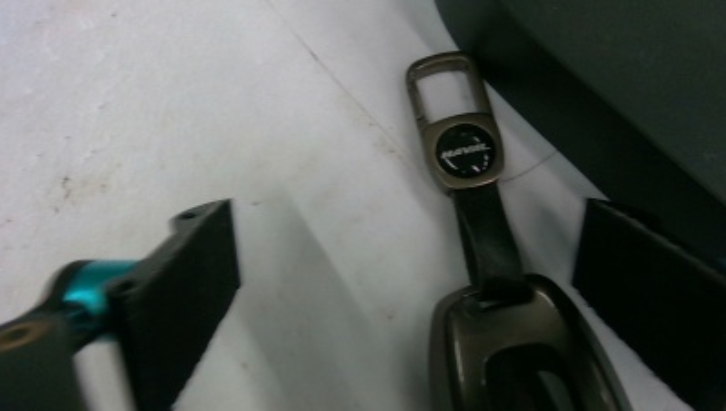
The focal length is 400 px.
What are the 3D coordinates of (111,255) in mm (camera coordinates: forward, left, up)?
(116, 74, -15)

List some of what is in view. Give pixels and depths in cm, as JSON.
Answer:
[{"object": "dark metal keychain", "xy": [488, 259], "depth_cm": 9.4}]

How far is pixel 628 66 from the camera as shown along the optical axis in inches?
4.38

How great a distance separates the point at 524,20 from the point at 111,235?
12.6 cm

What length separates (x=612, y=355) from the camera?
9.3 centimetres

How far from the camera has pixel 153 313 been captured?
6.3 cm

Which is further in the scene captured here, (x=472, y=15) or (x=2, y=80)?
(x=2, y=80)

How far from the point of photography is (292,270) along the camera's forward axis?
0.109m

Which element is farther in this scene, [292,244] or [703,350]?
[292,244]

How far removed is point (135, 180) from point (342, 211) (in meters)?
0.065

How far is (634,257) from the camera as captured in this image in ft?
0.235

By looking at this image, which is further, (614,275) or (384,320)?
(384,320)

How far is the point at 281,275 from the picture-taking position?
0.356 feet

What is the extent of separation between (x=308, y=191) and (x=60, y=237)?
7.8cm

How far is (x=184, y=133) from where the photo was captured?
0.122 metres

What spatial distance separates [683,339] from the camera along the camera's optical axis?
2.49 inches

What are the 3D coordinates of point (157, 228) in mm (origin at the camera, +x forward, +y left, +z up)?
(116, 61, -7)

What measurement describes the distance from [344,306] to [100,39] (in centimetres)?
12.5
